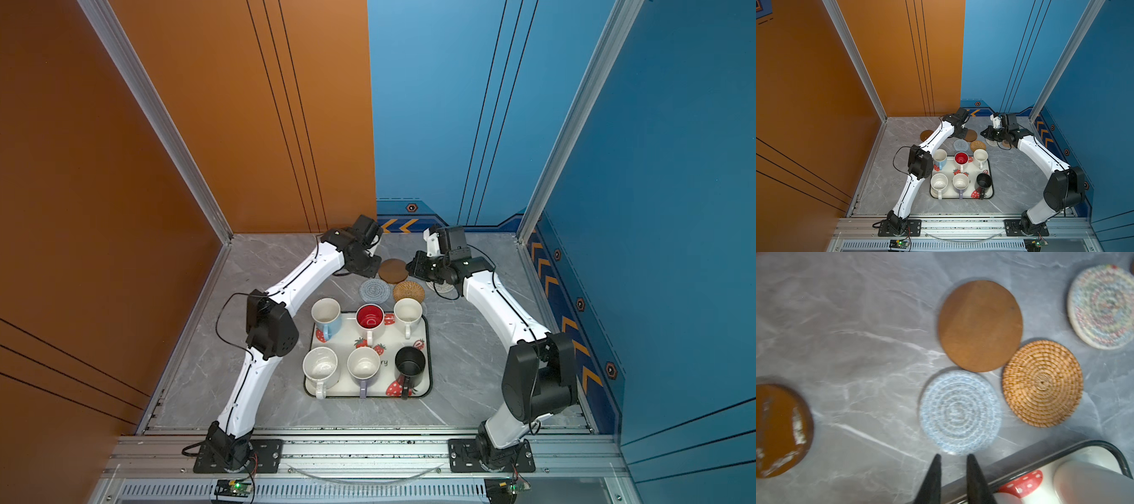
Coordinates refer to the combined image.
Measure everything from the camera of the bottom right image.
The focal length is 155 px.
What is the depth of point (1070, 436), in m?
0.21
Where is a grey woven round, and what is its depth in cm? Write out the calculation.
Pixel: (960, 412)
Endpoints: (930, 379), (990, 443)
Size in pixels = √((990 − 930)² + (443 − 379)²) = 88 px
Physical size ≈ 11.4 cm
Depth = focal length × physical size / size in pixels = 155 × 11.4 / 88 = 20.1 cm
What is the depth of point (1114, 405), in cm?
21.2
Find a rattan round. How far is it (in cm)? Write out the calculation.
Pixel: (1042, 383)
Endpoints: (1017, 416), (1070, 351)
Size in pixels = √((1070 − 1017)² + (416 − 351)²) = 84 px
Physical size ≈ 10.7 cm
Depth = focal length × physical size / size in pixels = 155 × 10.7 / 84 = 19.7 cm
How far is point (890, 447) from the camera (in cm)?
20.6
